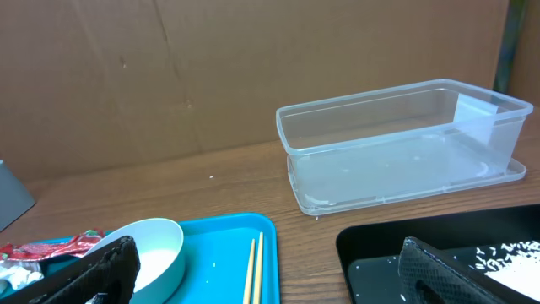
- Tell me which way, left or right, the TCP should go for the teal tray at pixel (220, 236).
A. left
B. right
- A
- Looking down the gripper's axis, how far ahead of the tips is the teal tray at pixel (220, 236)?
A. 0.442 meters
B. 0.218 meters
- B
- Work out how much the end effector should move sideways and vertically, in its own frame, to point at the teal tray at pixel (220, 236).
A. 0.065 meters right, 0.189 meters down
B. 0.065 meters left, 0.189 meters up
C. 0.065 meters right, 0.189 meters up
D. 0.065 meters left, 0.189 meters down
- D
